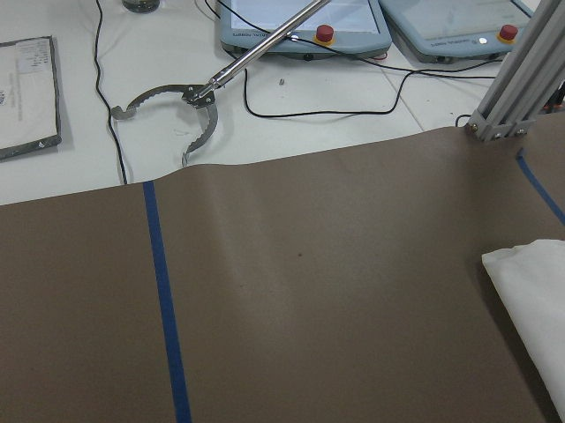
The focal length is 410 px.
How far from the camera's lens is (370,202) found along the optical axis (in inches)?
16.20

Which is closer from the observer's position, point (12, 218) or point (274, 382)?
point (274, 382)

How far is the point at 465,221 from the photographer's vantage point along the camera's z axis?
40.7 centimetres

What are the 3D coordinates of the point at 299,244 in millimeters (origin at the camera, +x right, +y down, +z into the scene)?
(15, 28, 376)

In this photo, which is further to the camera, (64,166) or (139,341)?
(64,166)

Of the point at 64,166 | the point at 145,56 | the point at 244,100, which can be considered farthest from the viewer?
the point at 145,56

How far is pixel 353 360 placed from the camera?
0.319 metres

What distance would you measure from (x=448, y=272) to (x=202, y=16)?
0.652 metres

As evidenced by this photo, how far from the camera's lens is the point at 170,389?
297 mm

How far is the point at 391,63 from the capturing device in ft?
2.399

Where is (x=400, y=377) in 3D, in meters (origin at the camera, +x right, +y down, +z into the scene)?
(0.090, 0.126, 0.314)

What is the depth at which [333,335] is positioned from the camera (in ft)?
1.082

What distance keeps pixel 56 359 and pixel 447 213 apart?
1.200 ft

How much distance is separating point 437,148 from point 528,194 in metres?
0.105

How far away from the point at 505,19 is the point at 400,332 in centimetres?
73.8

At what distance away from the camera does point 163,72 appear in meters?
0.667

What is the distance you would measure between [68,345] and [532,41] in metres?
0.478

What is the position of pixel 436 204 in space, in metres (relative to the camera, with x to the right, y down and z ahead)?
(0.156, -0.010, 0.417)

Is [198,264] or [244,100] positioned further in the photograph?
[244,100]

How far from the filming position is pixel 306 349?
32.2 cm

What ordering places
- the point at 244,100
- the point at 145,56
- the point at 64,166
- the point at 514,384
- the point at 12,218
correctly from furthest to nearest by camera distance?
the point at 145,56
the point at 244,100
the point at 64,166
the point at 12,218
the point at 514,384

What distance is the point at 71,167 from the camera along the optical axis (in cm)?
54.0

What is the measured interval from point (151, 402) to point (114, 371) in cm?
3.7
